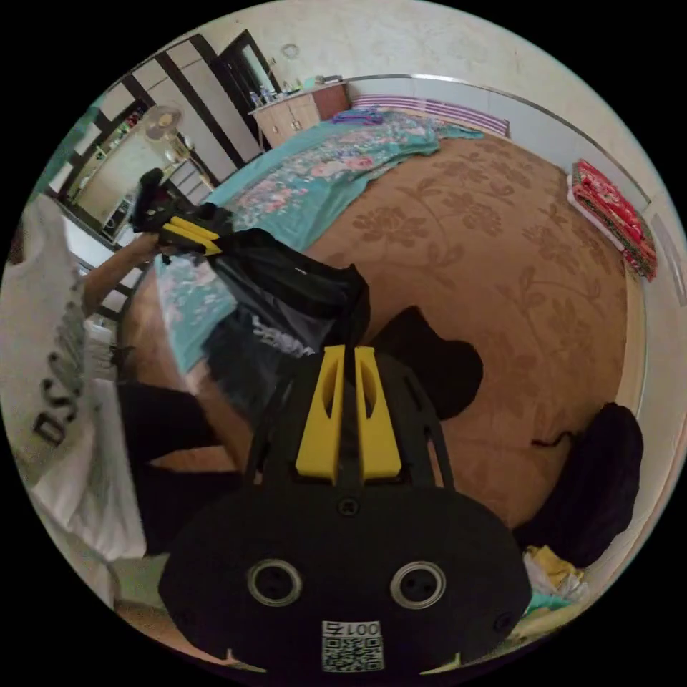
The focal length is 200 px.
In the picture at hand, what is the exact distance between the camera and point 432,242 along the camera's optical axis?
45.3cm

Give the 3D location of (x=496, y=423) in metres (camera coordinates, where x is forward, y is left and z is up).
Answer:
(0.308, -0.291, -0.139)

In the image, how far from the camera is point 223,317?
527 millimetres

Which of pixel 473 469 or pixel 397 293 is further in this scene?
pixel 397 293

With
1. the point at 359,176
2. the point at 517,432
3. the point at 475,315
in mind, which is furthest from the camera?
the point at 359,176

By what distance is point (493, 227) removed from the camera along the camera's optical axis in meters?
0.421

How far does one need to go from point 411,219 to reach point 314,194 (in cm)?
38.5

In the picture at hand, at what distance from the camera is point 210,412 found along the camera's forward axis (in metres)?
0.436

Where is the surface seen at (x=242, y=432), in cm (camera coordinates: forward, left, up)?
(40.6, 23.6, -18.7)

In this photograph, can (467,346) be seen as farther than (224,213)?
No

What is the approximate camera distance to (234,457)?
392mm

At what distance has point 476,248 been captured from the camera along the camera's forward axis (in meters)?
0.418

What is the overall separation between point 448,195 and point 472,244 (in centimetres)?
23.6

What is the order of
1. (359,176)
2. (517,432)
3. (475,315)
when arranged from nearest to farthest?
(517,432), (475,315), (359,176)

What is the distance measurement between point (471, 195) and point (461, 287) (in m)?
0.416

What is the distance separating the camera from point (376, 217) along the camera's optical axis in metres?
0.518

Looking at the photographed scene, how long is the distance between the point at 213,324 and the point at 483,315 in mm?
716

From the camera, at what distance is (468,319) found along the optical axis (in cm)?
37.8

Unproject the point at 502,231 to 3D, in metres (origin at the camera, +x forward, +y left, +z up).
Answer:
(0.410, -0.454, 0.344)

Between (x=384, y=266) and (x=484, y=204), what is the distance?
1.448ft

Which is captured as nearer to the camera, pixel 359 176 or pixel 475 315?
pixel 475 315

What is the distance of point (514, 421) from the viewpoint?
297mm

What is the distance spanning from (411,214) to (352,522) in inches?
26.28
